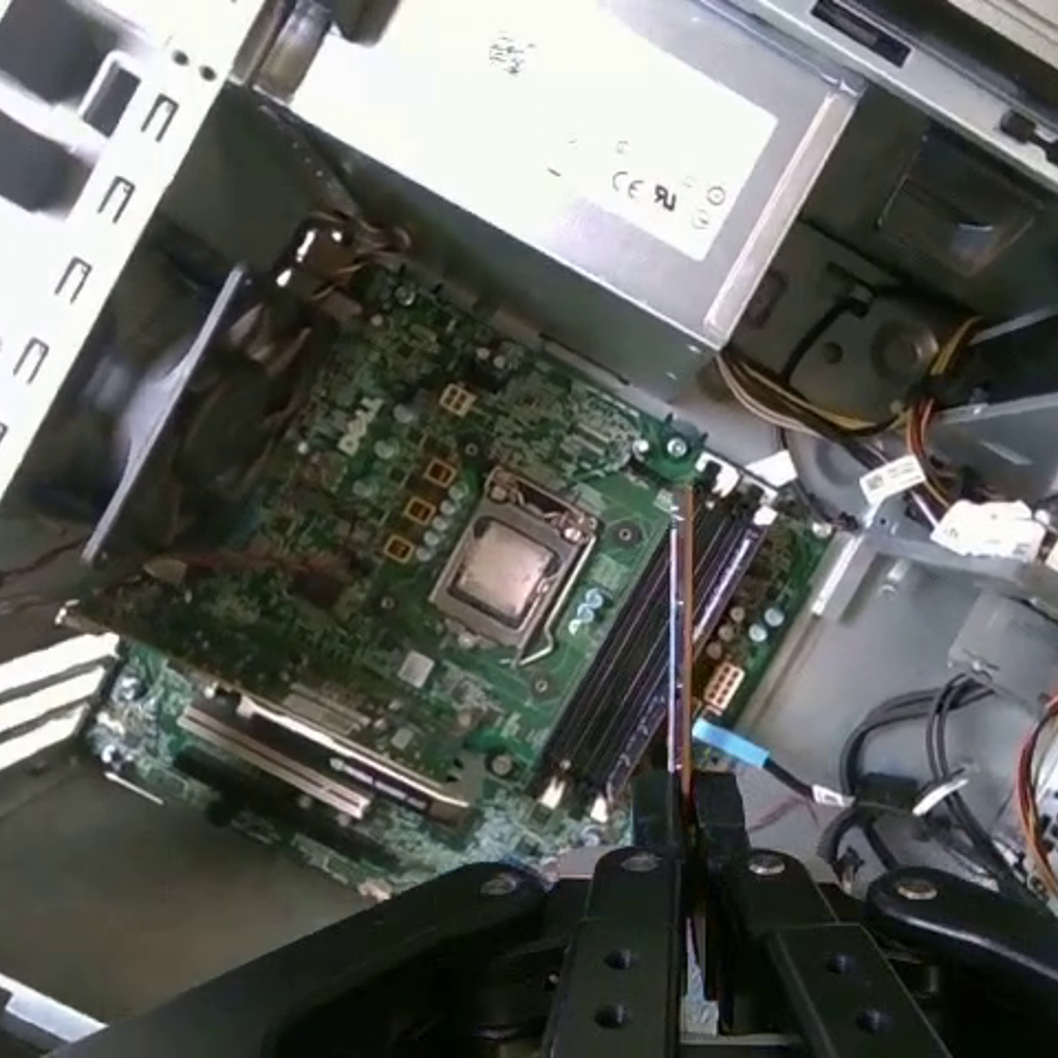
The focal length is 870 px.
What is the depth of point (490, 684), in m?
0.38
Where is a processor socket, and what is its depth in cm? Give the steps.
Position in the image: (521, 549)
Edges: (473, 631), (549, 495)
Apparent span = sqrt((549 - 473)**2 + (631 - 495)**2) = 156 px
True span ~ 6.7 cm
Distance from the camera = focal length * true span / apparent span = 870 * 6.7 / 156 = 37.4 cm
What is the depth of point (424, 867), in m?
0.38
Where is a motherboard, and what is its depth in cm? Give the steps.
Position in the image: (419, 640)
Edges: (273, 838), (607, 393)
Apparent span = sqrt((607 - 273)**2 + (838 - 393)**2) = 556 px
True span ~ 24.1 cm
Distance from the camera = focal length * true span / apparent span = 870 * 24.1 / 556 = 37.7 cm
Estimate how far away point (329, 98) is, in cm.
22.3
